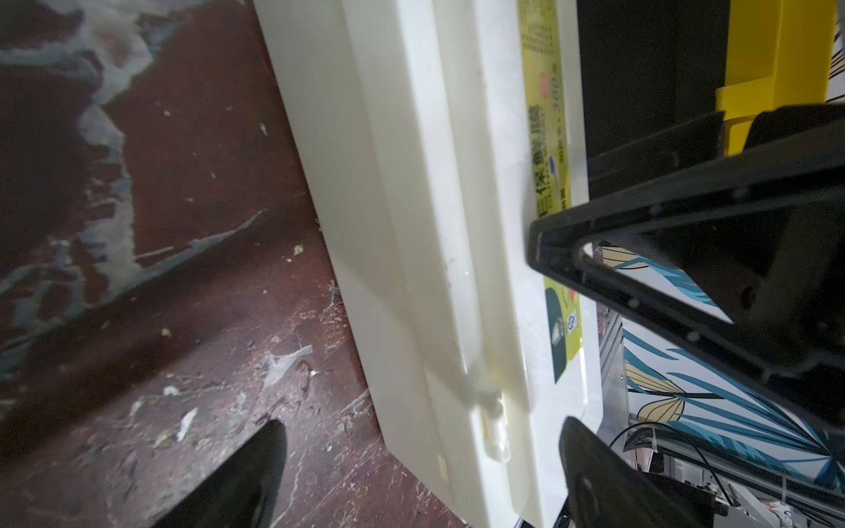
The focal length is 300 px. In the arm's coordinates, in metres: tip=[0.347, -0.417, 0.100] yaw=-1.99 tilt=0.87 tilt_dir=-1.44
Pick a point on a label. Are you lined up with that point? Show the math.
Label: pixel (538, 28)
Going straight down, the gripper lands at: (312, 363)
Gap right in the image ≈ 0.035 m
Gap up in the image ≈ 0.123 m
Image right, in the arm's axes = (cos(yaw), sin(yaw)) = (cos(-1.99), sin(-1.99)) = (-0.407, -0.913)
Image up, in the arm's axes = (-sin(yaw), cos(yaw)) = (0.913, -0.407)
Move = gap right × image right + gap up × image up = 0.035 × (-0.407, -0.913) + 0.123 × (0.913, -0.407) = (0.098, -0.082) m
Goal = tip + move = (0.347, -0.417) + (0.098, -0.082) = (0.445, -0.499) m
Distance to move = √(0.098² + (-0.082)²) = 0.128 m
Lined up (within 0.02 m)? 0.128 ≥ 0.02, so no
